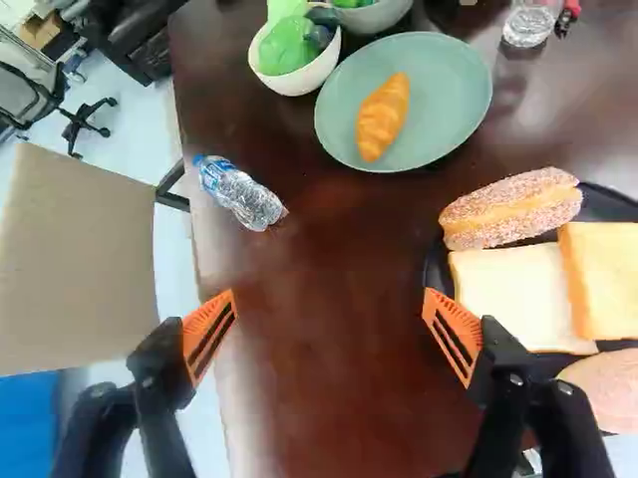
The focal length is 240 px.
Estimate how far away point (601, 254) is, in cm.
21.0
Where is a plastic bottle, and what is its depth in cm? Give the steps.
Location: (239, 194)
Endpoints: (222, 206), (249, 175)
Size in the image = √((249 − 222)² + (206 − 175)²) = 41 px
Actual size ≈ 6.2 cm
Distance = focal length × actual size / size in the image = 240 × 6.2 / 41 = 36.3 cm
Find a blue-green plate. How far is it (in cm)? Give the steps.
Location: (453, 82)
Endpoints: (320, 143), (482, 62)
Size in the image = √((482 − 320)² + (143 − 62)²) = 181 px
Actual size ≈ 25.4 cm
Distance = focal length × actual size / size in the image = 240 × 25.4 / 181 = 33.7 cm
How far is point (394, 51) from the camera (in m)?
0.384
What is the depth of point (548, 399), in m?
0.092
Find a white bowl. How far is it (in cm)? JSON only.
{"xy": [297, 78], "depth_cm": 38.0}
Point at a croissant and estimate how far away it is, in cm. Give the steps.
Location: (382, 116)
Endpoints: (361, 156), (403, 73)
Size in the image = √((403 − 361)² + (156 − 73)²) = 93 px
Actual size ≈ 13.6 cm
Distance = focal length × actual size / size in the image = 240 × 13.6 / 93 = 35.1 cm
